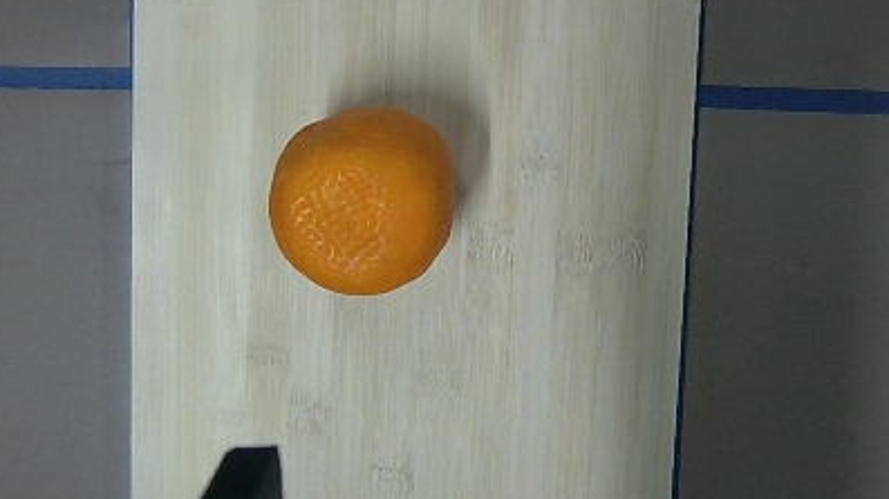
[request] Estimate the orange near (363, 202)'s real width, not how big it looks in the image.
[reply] Around 69 mm, I'd say.
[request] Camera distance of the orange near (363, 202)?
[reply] Around 380 mm.
